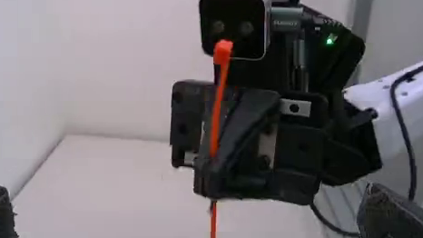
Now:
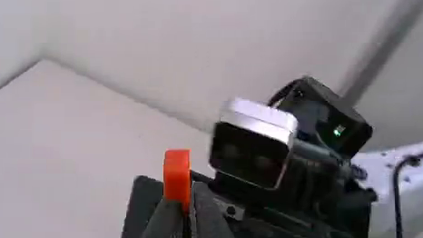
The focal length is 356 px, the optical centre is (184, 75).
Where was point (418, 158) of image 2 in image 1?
moved
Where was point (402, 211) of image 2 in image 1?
moved
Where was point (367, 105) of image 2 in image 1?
[374, 59]
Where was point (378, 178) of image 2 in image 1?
moved
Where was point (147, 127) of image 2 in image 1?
hidden
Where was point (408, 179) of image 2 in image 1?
moved
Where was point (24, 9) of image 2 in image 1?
[25, 100]
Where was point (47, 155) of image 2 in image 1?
[84, 221]
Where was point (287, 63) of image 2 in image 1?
hidden
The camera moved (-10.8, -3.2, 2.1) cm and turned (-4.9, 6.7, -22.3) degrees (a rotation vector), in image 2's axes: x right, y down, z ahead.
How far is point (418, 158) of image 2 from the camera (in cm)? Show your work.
In image 1: it moved, so can't triangulate
Depth by eye ≈ 33.4 cm
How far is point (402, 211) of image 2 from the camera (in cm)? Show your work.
In image 1: it moved, so can't triangulate
Depth by eye ≈ 32.3 cm
